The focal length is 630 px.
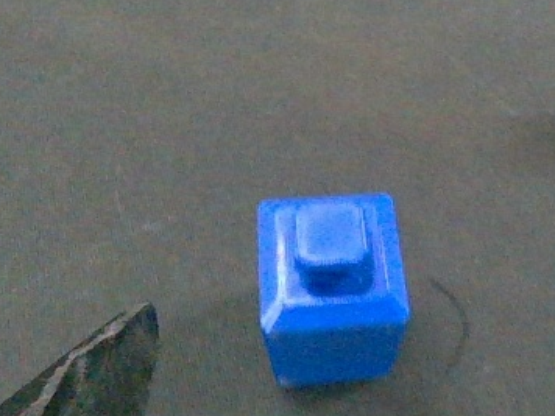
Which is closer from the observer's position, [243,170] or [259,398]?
[259,398]

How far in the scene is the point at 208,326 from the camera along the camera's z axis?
0.876 feet

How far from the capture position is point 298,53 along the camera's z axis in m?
0.346

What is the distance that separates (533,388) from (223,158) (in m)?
0.175

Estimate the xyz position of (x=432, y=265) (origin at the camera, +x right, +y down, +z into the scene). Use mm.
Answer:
(69, 26, 274)

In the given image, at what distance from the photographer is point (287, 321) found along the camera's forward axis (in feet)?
0.626

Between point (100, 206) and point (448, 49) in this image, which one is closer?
point (100, 206)

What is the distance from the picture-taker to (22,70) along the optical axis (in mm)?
349

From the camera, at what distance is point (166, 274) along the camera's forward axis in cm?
28.0

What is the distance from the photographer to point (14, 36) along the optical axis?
1.191ft

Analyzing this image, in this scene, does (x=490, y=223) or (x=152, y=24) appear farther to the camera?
(x=152, y=24)

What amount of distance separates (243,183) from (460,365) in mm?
129

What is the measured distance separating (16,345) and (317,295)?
142 millimetres

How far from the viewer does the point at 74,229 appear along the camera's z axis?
29.5cm

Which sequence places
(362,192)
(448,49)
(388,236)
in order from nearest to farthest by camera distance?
1. (388,236)
2. (362,192)
3. (448,49)

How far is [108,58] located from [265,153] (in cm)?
10.7

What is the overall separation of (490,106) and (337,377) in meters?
0.167

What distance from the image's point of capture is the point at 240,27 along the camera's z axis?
35.9 cm

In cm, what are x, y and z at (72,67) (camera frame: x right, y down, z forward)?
(-10.7, -7.4, 34.8)

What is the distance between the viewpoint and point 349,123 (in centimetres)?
31.8

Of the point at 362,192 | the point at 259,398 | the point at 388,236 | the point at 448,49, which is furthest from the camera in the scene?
the point at 448,49

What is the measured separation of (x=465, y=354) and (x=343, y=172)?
10.3cm

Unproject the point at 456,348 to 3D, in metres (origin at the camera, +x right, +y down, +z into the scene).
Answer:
(0.073, 0.058, 0.254)
